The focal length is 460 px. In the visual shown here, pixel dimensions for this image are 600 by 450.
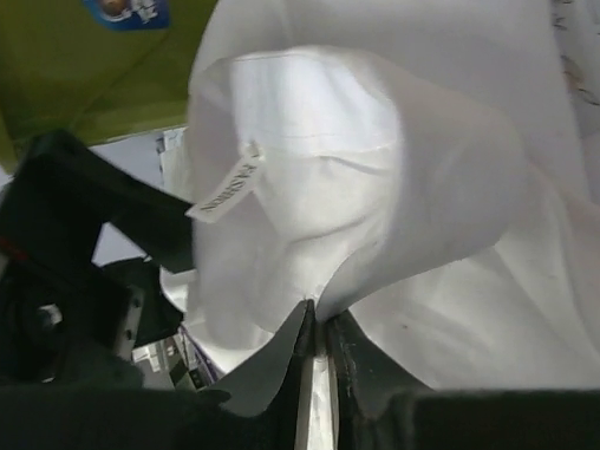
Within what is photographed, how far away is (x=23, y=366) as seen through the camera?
0.621ft

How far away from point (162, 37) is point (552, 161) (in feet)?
0.737

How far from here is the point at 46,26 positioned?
0.785 feet

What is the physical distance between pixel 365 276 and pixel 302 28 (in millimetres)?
131

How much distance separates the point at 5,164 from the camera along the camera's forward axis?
0.258m

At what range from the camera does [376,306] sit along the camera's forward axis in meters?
0.187

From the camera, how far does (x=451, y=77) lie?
0.159 meters

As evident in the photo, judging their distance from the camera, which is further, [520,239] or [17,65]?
[17,65]

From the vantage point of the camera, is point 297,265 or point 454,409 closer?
point 454,409

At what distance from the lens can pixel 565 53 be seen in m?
0.136

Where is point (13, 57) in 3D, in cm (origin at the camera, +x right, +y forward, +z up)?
(-14.1, 23.8, 8.3)

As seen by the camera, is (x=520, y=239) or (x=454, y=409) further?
(x=520, y=239)

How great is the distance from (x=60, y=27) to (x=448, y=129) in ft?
0.688

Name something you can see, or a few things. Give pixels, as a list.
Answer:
- collar label (226, 188)

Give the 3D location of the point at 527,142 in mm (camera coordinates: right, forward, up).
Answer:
(71, 142, 26)

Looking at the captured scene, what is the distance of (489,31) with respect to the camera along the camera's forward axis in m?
0.147

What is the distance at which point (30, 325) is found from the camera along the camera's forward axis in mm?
196
